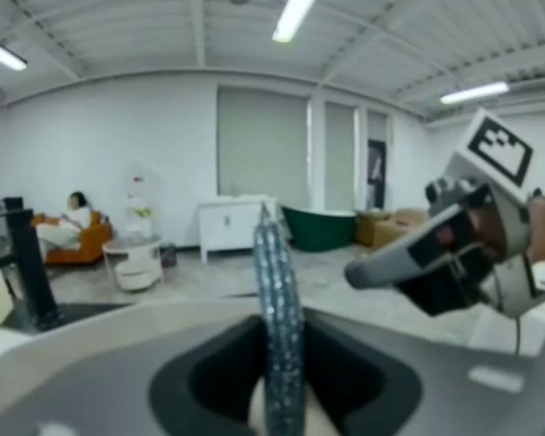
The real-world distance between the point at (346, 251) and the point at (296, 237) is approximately 2.6ft.
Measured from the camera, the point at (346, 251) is 9.3ft away.
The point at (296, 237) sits 9.4ft from the camera.
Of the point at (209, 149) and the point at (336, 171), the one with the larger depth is the point at (336, 171).
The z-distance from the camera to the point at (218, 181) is 9.6ft.
